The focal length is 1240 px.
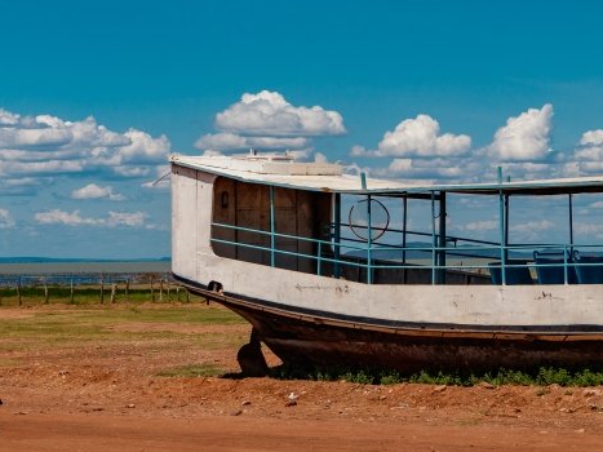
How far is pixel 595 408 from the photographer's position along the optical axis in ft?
58.5

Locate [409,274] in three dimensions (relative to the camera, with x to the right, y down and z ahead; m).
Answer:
(1.99, 0.89, 22.74)

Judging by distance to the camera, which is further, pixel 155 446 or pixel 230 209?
pixel 230 209

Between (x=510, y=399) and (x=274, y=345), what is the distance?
17.2ft

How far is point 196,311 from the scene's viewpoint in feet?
168

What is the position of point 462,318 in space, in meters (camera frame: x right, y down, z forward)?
(2.58, 1.48, 19.84)

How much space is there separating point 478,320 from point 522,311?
0.75m

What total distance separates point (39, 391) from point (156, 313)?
88.7 feet

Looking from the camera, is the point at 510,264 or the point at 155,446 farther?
the point at 510,264

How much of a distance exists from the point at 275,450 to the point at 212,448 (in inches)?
32.7

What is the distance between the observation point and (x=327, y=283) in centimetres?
2105

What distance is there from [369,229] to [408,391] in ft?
9.27

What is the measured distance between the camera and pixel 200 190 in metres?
22.3

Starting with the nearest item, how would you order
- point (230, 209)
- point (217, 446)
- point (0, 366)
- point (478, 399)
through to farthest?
point (217, 446)
point (478, 399)
point (230, 209)
point (0, 366)

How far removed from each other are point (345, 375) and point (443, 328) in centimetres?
250

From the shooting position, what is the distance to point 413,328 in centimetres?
2019

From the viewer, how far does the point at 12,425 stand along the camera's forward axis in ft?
60.3

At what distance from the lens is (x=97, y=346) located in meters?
32.8

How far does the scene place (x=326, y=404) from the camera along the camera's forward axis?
780 inches

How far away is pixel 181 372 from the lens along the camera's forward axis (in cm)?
2498

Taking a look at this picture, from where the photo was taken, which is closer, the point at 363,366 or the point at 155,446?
the point at 155,446

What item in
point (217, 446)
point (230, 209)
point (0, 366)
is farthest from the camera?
point (0, 366)

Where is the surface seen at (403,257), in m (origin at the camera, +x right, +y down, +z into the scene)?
(1.83, 0.57, 22.24)
